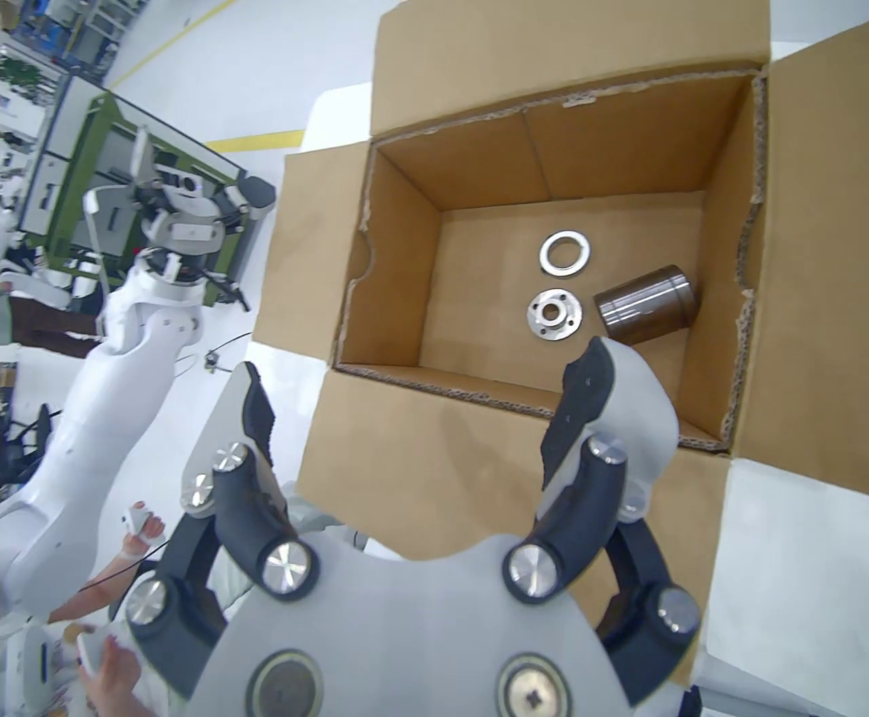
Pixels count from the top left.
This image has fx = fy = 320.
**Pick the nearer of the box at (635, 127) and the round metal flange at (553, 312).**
box

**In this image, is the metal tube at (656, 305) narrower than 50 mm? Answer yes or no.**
no

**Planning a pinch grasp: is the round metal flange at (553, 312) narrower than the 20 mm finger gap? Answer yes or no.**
no

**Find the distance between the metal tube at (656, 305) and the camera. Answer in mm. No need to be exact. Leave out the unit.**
269

